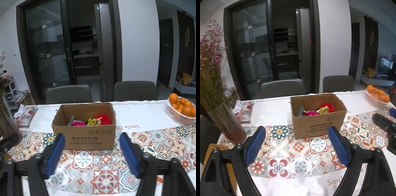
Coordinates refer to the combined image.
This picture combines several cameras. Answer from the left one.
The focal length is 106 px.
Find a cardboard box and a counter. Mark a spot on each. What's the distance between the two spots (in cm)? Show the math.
Cardboard box: at (84, 134), depth: about 36.5 cm
Counter: at (149, 119), depth: about 54.4 cm
Gap in the image plane: about 36.5 cm
Depth gap = 54.4 - 36.5 = 17.9 cm
Total distance = sqrt(gap in the image plane^2 + depth gap^2) = sqrt(36.5^2 + 17.9^2) = 40.7 cm
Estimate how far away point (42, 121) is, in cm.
61.6
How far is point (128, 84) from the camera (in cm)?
75.2
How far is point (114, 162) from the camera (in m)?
0.370
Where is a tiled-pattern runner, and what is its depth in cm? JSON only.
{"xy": [104, 161], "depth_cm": 37.6}
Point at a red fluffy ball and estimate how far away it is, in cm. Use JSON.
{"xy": [103, 117], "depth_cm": 46.3}
